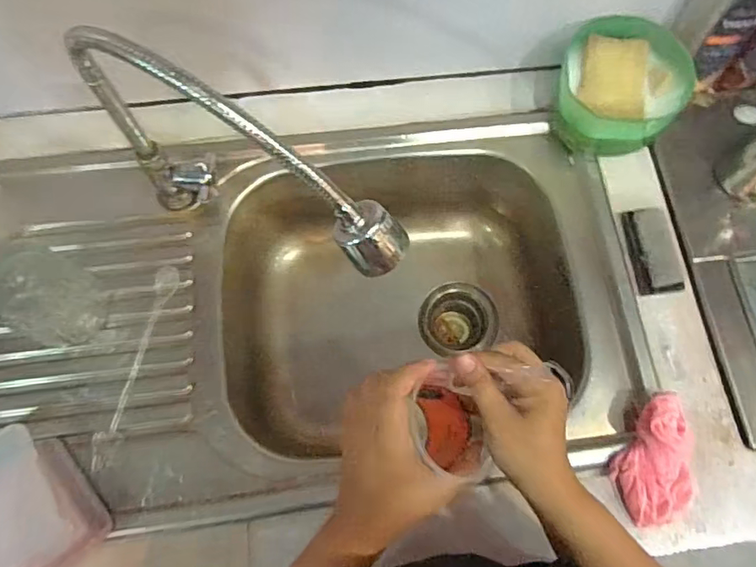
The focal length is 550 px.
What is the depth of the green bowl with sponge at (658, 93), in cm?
67.2
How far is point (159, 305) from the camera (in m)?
0.572
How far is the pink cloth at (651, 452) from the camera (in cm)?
54.4
